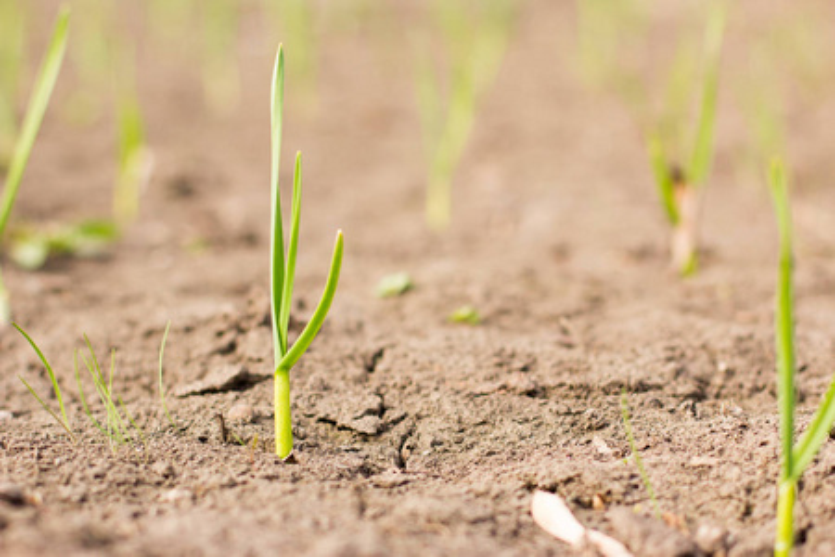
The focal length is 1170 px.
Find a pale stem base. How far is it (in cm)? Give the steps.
Location: (282, 414)
Edge pixels: (281, 370), (282, 459)
Span in the image = sqrt((282 - 281)^2 + (459 - 370)^2) = 89 px
Real span ≈ 3.2 cm
Distance = focal length * real span / span in the image = 1170 * 3.2 / 89 = 42.1 cm
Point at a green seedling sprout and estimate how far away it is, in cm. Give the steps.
Location: (288, 277)
Edge pixels: (281, 47), (292, 452)
Span in the image = sqrt((292 - 281)^2 + (452 - 47)^2) = 405 px
Real span ≈ 14.0 cm
Distance = focal length * real span / span in the image = 1170 * 14.0 / 405 = 40.4 cm
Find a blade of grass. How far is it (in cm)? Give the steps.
Location: (785, 322)
Edge pixels: (778, 162), (789, 478)
Span in the image = sqrt((789 - 778)^2 + (478 - 162)^2) = 316 px
Real span ≈ 9.3 cm
Distance = focal length * real span / span in the image = 1170 * 9.3 / 316 = 34.4 cm
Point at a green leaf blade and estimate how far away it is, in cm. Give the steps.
Location: (277, 208)
Edge pixels: (277, 364), (281, 45)
Span in the image = sqrt((281 - 277)^2 + (364 - 45)^2) = 319 px
Real span ≈ 10.9 cm
Distance = focal length * real span / span in the image = 1170 * 10.9 / 319 = 40.0 cm
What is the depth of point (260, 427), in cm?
44.9
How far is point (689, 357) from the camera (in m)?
0.50
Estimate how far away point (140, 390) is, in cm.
49.2
